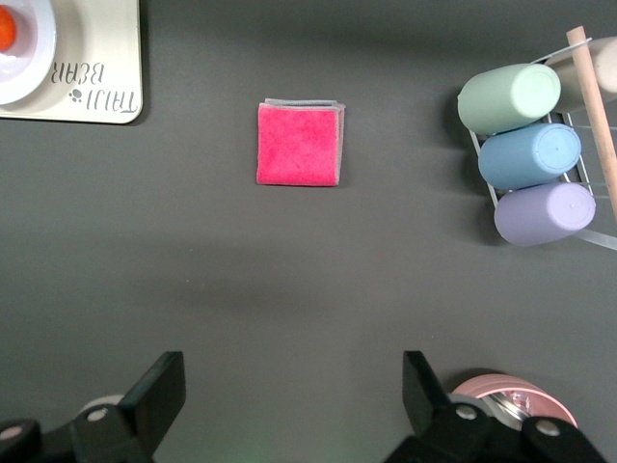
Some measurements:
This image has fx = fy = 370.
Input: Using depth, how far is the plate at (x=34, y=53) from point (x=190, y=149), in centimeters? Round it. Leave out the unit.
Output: 26
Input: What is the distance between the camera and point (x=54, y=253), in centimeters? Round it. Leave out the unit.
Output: 62
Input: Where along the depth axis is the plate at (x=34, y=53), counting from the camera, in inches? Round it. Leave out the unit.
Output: 21
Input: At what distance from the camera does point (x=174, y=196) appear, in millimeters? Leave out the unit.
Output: 583
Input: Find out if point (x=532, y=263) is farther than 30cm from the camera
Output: yes
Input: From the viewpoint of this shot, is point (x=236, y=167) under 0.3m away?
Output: no
